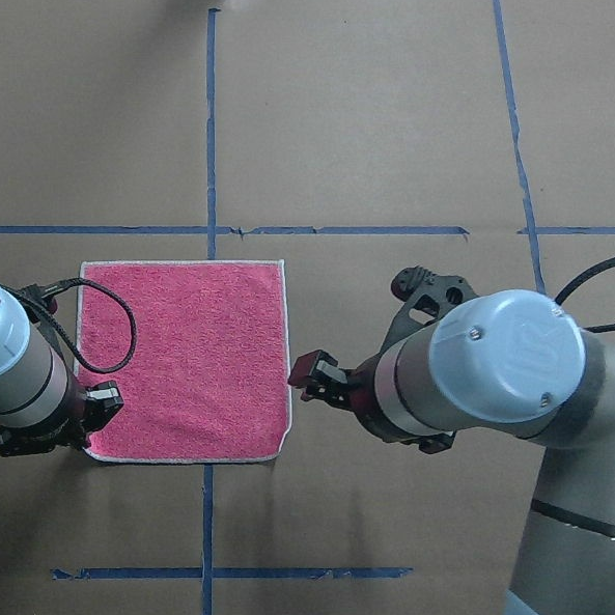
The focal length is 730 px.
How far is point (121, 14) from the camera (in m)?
1.021
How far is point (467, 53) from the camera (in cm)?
99.5
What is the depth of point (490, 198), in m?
0.919
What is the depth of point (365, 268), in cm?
88.3
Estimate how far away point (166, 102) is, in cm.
96.8
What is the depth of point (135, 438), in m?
0.801
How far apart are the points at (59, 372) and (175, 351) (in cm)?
26.4
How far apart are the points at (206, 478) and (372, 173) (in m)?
0.439
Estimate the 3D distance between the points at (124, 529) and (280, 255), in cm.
36.7
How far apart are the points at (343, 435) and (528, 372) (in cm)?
41.5
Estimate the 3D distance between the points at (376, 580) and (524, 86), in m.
0.670
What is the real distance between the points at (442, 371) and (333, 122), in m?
0.584
